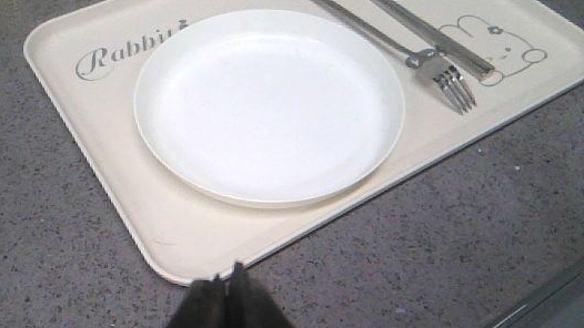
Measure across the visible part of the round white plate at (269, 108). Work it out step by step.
Real size ~ 18.1 cm
Edges: (134, 108), (403, 108)
Size in the image = 403 - 134 = 269 px
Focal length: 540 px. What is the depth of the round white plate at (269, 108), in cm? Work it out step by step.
Depth = focal length * real size / size in the image = 540 * 18.1 / 269 = 36.3 cm
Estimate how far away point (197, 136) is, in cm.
37.1
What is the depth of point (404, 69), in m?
0.411
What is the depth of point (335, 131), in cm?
37.2
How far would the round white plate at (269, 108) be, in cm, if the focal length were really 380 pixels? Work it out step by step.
Depth = focal length * real size / size in the image = 380 * 18.1 / 269 = 25.6 cm
